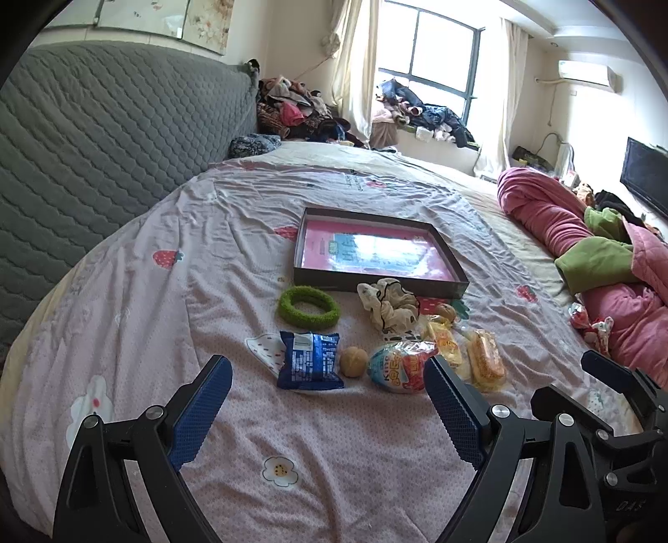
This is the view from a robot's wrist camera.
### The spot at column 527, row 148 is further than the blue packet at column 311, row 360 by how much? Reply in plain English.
I'd say 192.5 cm.

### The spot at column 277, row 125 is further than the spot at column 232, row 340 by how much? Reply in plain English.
I'd say 120.5 cm.

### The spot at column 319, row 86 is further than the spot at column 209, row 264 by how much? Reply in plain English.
I'd say 158.4 cm.

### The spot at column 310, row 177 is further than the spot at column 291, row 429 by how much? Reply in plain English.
I'd say 57.5 cm.

